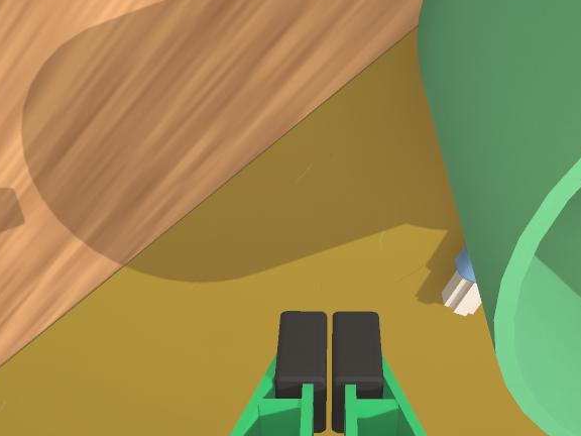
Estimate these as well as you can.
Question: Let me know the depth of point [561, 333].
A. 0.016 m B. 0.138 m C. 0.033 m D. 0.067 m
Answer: B.

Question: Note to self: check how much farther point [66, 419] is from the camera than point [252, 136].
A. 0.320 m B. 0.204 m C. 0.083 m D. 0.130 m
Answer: C.

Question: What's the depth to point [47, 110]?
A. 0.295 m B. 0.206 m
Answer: B.

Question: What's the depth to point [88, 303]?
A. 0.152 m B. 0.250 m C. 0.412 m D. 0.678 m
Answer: B.

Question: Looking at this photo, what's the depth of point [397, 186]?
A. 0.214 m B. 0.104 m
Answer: A.

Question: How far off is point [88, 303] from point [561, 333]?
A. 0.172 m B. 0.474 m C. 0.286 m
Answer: A.

